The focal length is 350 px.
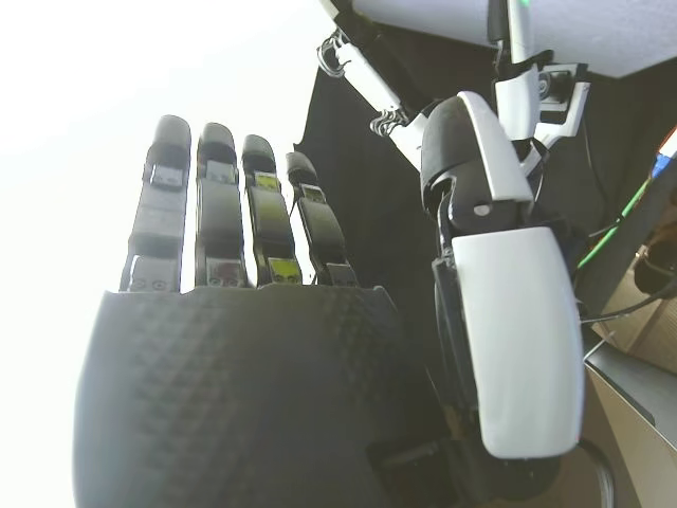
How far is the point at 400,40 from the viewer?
764 millimetres
